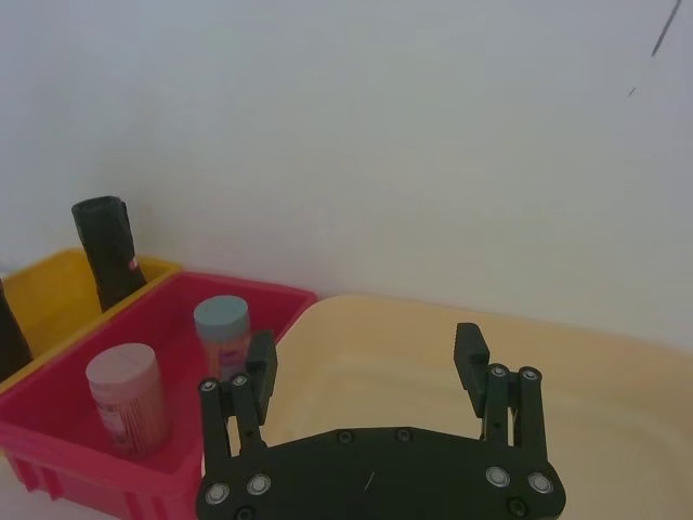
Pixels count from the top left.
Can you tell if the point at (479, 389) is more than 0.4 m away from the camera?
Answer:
No.
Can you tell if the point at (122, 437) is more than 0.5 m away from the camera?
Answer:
No.
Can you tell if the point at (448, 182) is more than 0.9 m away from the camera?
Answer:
No.
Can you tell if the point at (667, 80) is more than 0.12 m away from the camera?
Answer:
Yes.
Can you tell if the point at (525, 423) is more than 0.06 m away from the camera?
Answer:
Yes.
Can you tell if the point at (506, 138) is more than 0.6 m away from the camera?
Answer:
No.
